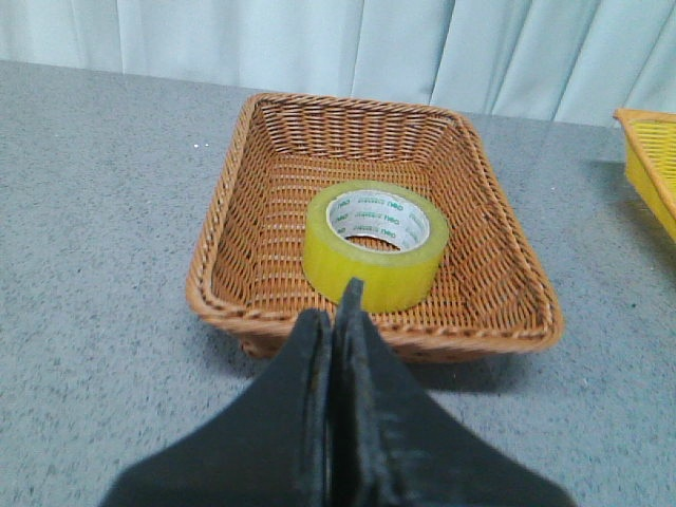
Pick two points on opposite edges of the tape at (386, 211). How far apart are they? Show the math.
Actual size ≈ 10.2 cm
Opposite edges: (306, 227), (439, 264)
Size in pixels = sqrt((439 - 306)^2 + (264 - 227)^2) = 138 px
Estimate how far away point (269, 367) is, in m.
0.091
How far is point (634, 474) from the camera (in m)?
0.325
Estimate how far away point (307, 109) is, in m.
0.564
